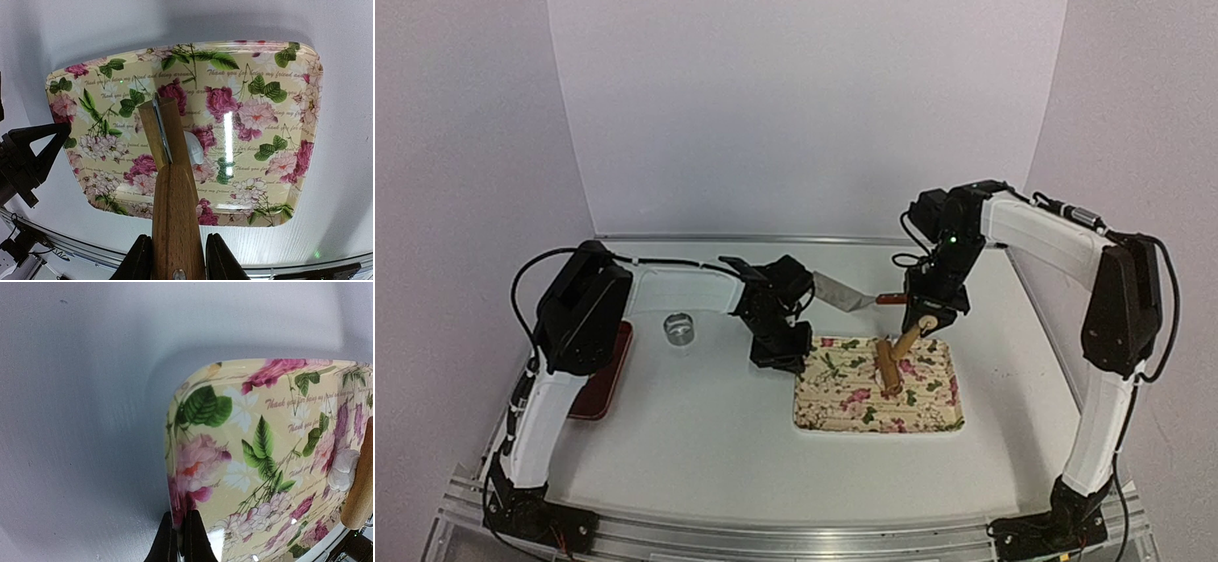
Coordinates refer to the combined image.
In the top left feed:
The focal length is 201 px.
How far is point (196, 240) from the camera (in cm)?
8.7
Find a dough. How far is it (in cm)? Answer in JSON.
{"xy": [195, 149], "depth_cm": 19.4}
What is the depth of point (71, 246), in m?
0.42
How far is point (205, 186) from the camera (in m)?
0.23
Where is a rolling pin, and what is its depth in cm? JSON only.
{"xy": [168, 175], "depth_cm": 12.4}
